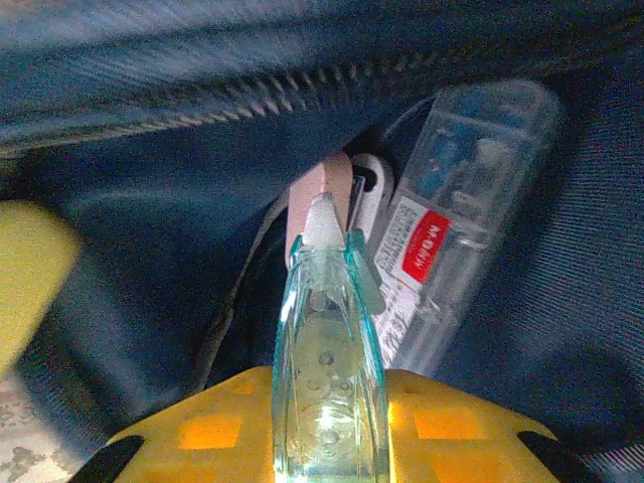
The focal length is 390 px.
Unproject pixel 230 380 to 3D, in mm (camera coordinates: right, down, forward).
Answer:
(-20, 30, 83)

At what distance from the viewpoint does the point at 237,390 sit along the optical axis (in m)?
0.079

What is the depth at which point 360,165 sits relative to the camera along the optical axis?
177 millimetres

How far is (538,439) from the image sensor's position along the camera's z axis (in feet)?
0.201

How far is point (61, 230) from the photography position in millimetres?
85

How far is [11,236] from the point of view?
7.7 centimetres

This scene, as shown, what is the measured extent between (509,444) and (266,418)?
0.040 meters

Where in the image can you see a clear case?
(458, 211)

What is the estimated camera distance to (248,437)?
0.209 feet

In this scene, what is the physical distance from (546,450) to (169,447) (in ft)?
0.192

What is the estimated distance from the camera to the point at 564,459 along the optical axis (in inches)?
2.22

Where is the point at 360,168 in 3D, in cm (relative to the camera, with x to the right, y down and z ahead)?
(1.6, -3.3, 17.7)

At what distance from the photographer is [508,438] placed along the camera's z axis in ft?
0.203
